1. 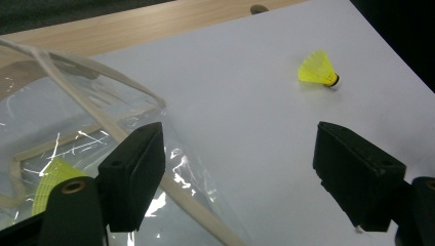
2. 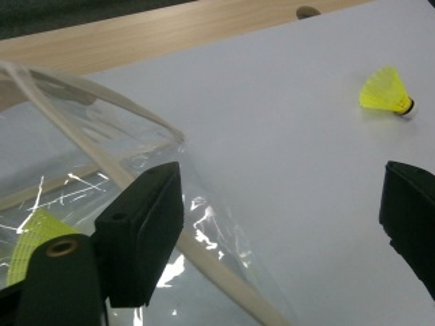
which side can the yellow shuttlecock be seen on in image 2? right
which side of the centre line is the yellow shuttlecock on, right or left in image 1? right
